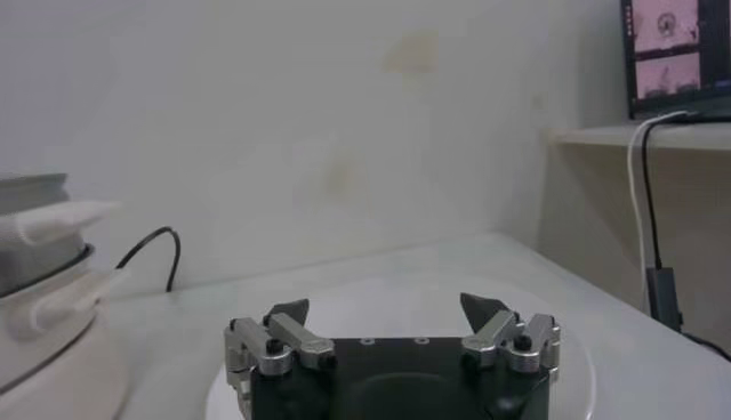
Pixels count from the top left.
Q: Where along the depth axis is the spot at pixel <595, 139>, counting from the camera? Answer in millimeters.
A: 556 millimeters
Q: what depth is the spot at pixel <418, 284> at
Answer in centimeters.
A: 49.2 centimeters
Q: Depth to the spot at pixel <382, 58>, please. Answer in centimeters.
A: 60.1 centimeters
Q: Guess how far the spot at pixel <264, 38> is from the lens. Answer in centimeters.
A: 57.4 centimeters
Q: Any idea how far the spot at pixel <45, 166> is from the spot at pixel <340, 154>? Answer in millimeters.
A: 459 millimeters
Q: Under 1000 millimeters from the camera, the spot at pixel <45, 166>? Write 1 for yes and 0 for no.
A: 1
